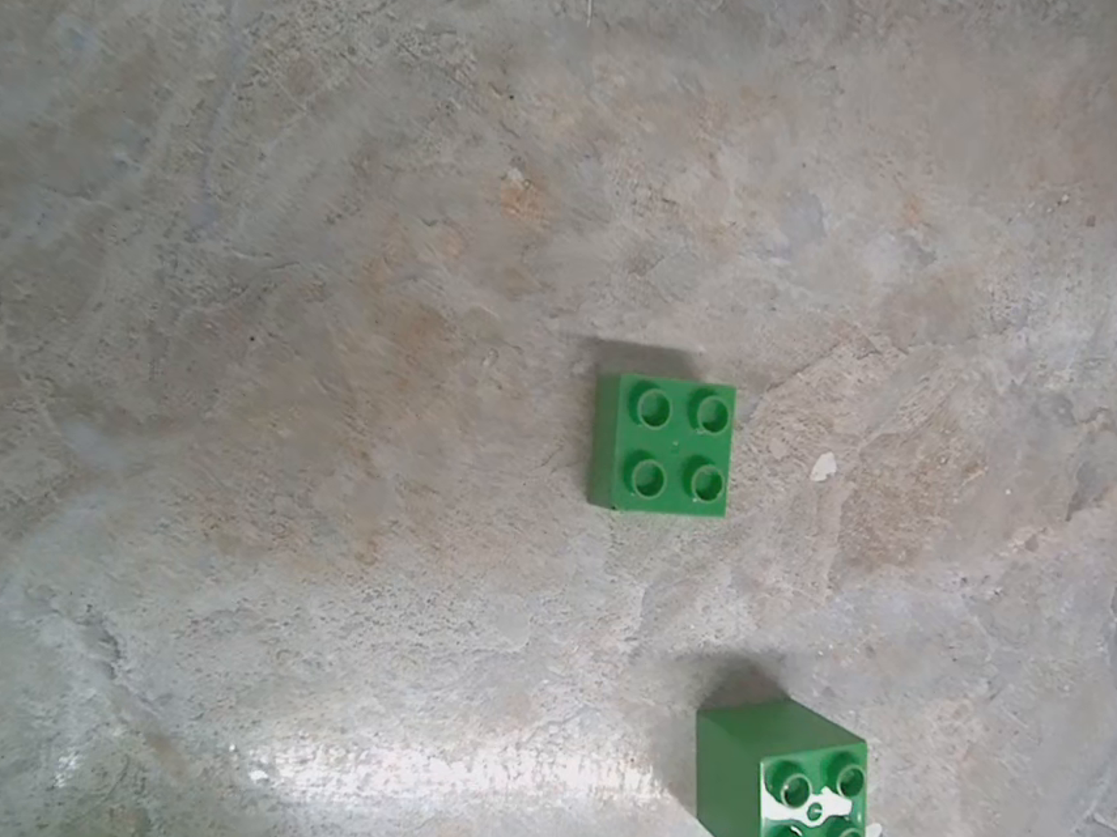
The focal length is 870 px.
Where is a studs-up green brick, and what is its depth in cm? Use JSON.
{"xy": [780, 761], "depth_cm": 21.8}
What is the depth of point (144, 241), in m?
0.192
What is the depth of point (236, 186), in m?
0.196
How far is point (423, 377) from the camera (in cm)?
21.3
